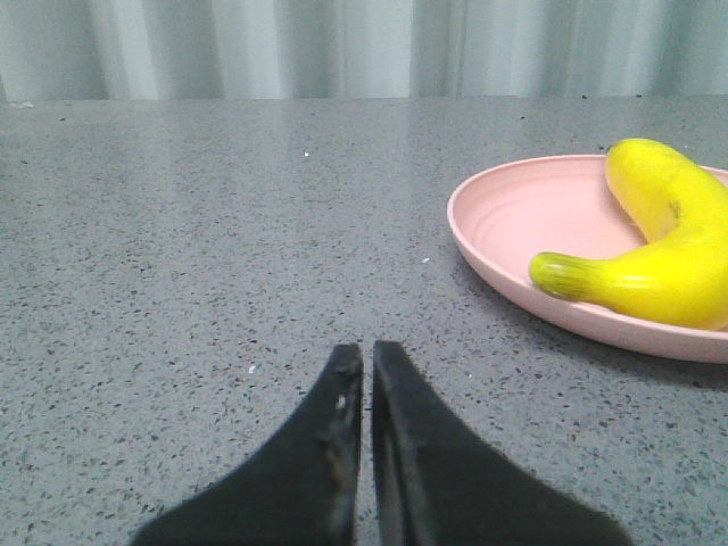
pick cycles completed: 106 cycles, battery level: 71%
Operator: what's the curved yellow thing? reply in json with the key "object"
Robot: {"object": "banana"}
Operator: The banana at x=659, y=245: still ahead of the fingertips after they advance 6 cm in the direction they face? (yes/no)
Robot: Yes
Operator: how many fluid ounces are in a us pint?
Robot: there are 16 us fluid ounces in a us pint.
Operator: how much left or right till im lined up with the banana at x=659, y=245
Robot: Right: 11.9 cm
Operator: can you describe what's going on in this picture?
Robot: a pink plate with a yellow banana on it sits on the right side of a speckled grey surface. the rest of the surface looks mostly empty, with a pale panelled wall behind it. the dark tips of a gripper poke in at the bottom.
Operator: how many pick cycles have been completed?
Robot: 106 pick cycles have been completed.
